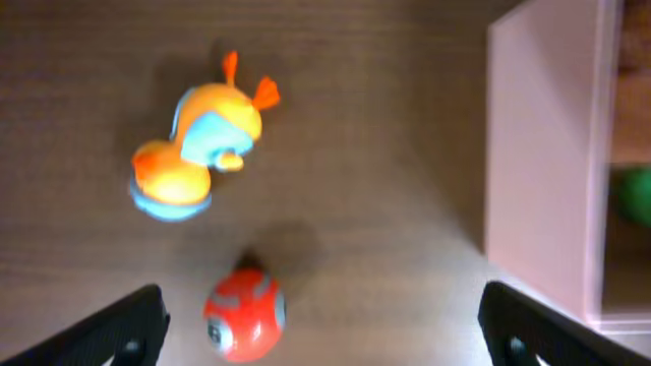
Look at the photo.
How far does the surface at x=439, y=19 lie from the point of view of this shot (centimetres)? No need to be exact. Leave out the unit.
25

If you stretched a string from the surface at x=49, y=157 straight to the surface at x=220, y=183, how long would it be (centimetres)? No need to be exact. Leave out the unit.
14

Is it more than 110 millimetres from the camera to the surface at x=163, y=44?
Yes.

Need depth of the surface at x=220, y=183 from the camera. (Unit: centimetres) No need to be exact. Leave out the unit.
26

